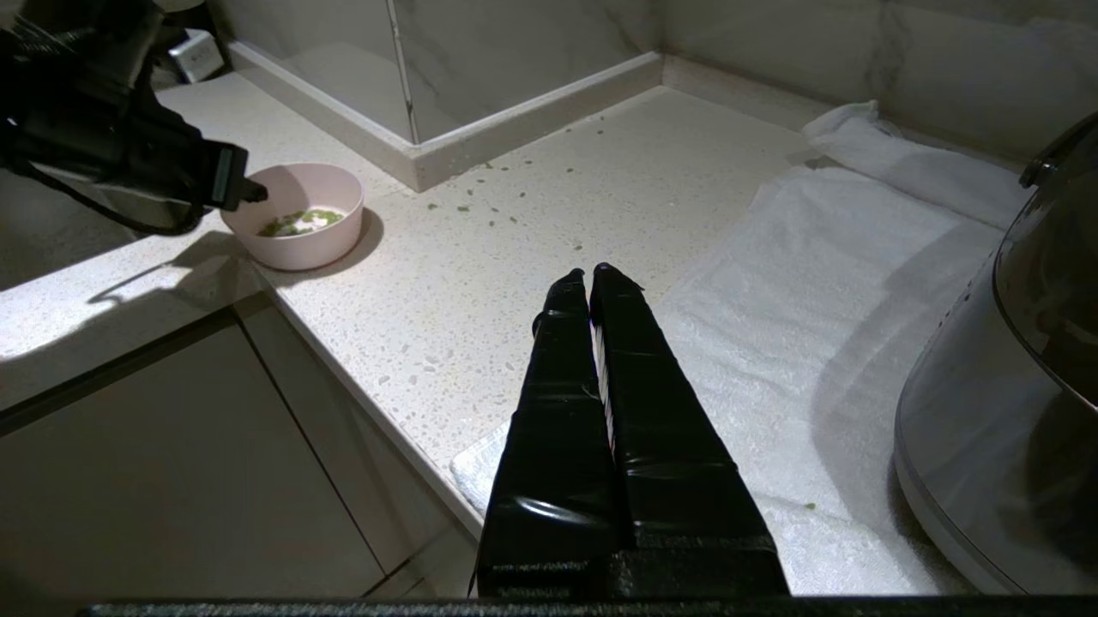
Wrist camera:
Compared to the pale pink bowl at column 295, row 243, does the rice cooker lie to the left or the right in this wrist-camera image?
=> right
Is the rice cooker located up or down from the pale pink bowl at column 295, row 243, as seen in the picture?
=> down
Camera-relative depth: does the rice cooker move closer or farther to get to the pale pink bowl at column 295, row 243?
=> farther
In this gripper camera view, is the pale pink bowl at column 295, row 243 too wide to fit between fingers that open to 7.2 in?
=> No
